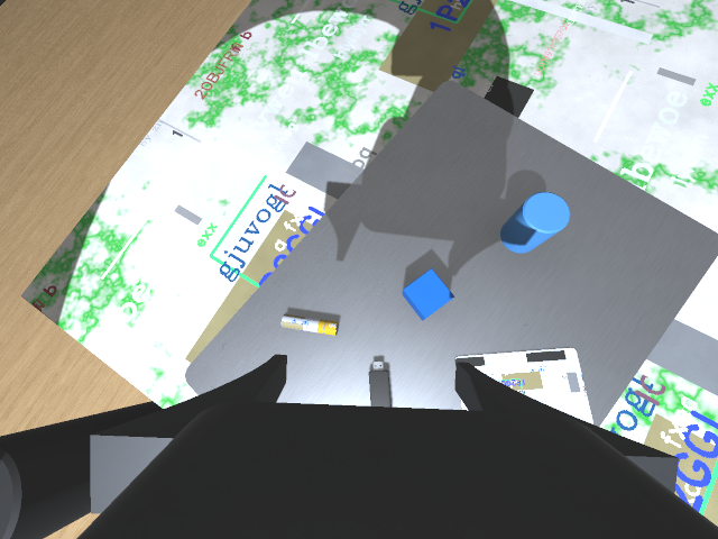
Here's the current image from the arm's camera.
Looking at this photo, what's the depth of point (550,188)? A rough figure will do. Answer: 0.26 metres.
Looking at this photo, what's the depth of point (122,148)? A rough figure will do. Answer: 1.26 metres.
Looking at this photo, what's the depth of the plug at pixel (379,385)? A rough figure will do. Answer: 0.23 metres.
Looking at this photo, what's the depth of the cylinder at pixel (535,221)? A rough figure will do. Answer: 0.20 metres.
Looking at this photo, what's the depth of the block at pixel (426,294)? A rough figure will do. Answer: 0.22 metres.
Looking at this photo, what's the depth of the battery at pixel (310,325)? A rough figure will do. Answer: 0.24 metres.
